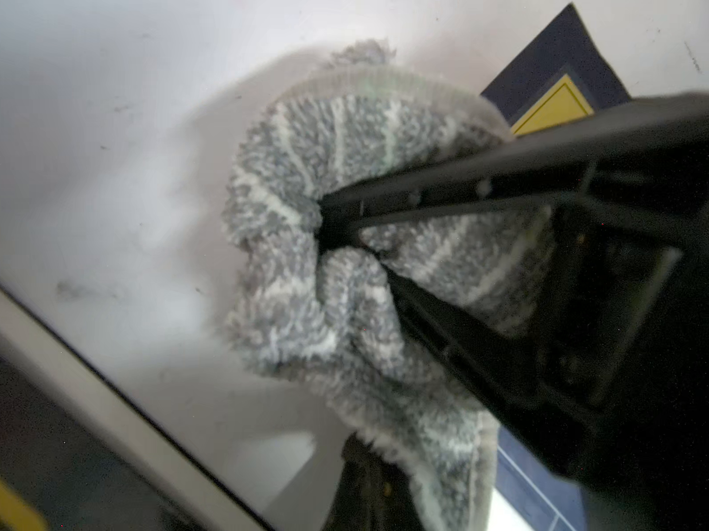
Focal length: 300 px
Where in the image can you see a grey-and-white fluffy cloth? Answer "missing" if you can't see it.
(312, 151)

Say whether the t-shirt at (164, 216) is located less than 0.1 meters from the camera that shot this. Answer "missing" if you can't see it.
missing

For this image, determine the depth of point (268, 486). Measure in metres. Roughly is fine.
0.09

